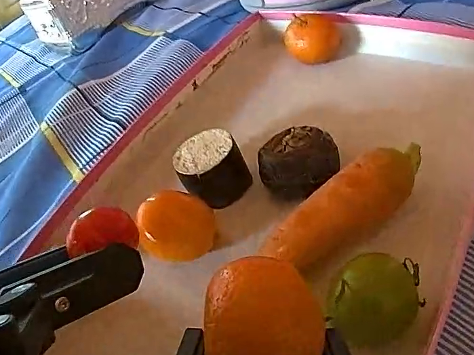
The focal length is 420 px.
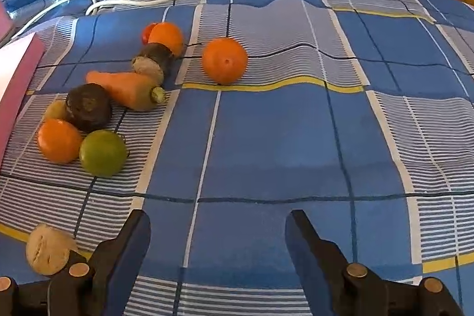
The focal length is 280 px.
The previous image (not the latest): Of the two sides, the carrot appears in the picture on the right.
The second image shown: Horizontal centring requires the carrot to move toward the right.
